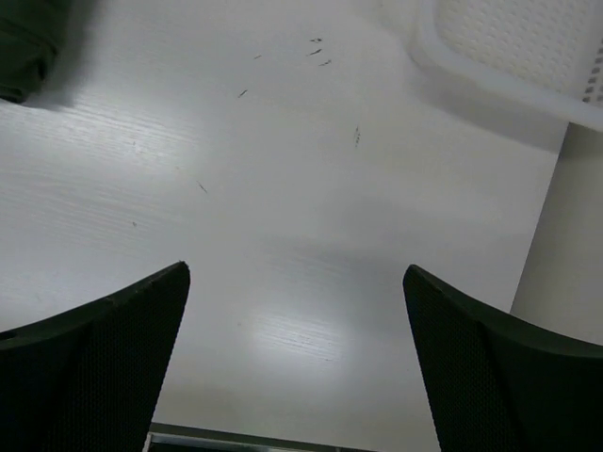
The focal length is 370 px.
| the point at [219, 345]/the shorts at [26, 45] farther from lens | the point at [219, 345] |
| nearest pick (the point at [102, 57], the point at [507, 411]) | the point at [507, 411] |
| far object the point at [154, 133] vs the point at [576, 192] | the point at [576, 192] |
| true distance the point at [507, 411] to the shorts at [26, 45] | 37 cm |
| camera depth of the point at [193, 41] | 34 cm |
| measured depth of the point at [83, 251] | 35 cm |
